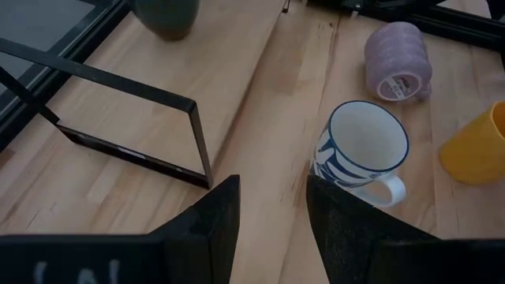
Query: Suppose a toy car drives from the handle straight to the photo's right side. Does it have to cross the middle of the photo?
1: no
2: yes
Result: 1: no
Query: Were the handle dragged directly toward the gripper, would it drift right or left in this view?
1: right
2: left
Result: 2: left
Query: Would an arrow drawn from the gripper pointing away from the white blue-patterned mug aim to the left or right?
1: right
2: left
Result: 2: left
